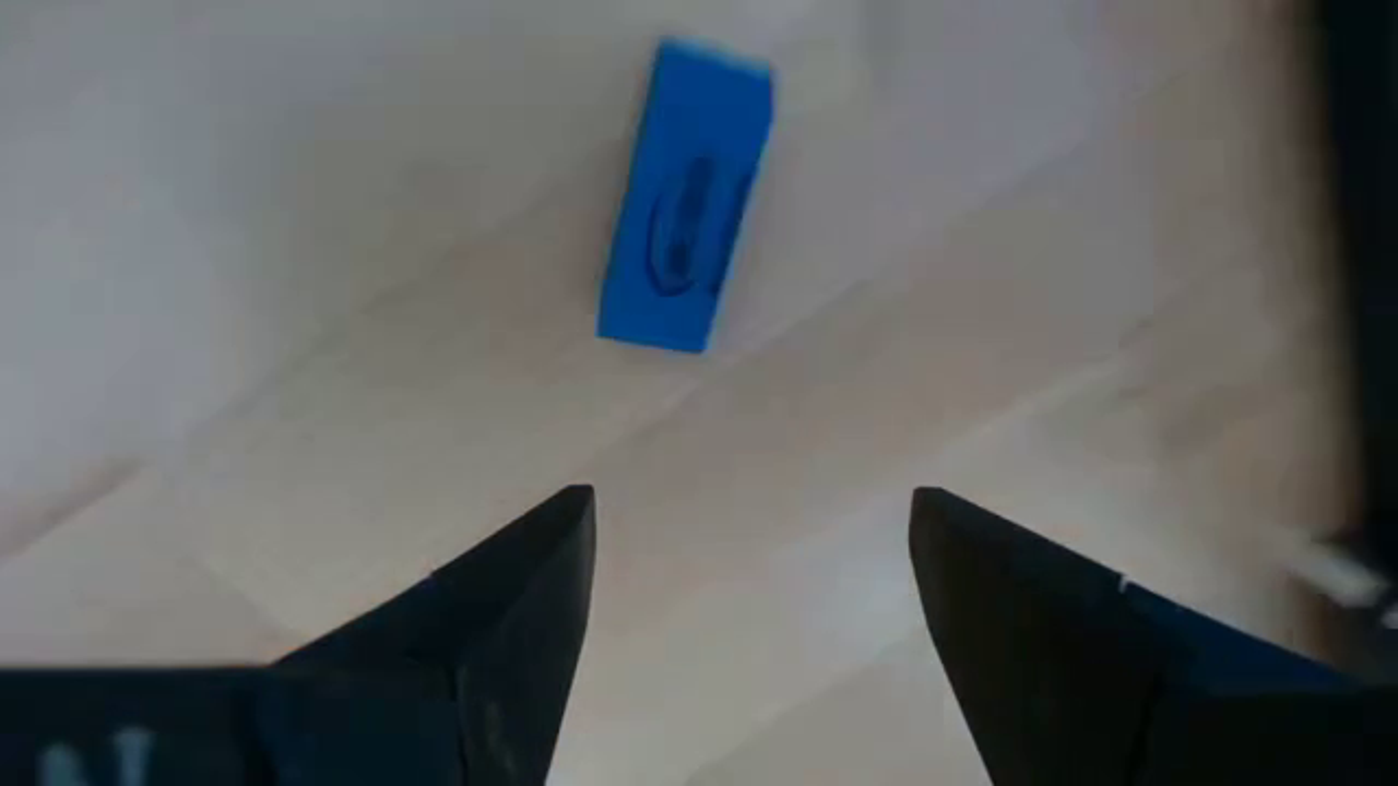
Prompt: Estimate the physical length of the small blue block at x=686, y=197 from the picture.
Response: Approx. 2.0 in

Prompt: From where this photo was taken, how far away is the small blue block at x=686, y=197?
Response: Approx. 4.8 in

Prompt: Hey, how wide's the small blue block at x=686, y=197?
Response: Approx. 0.8 in

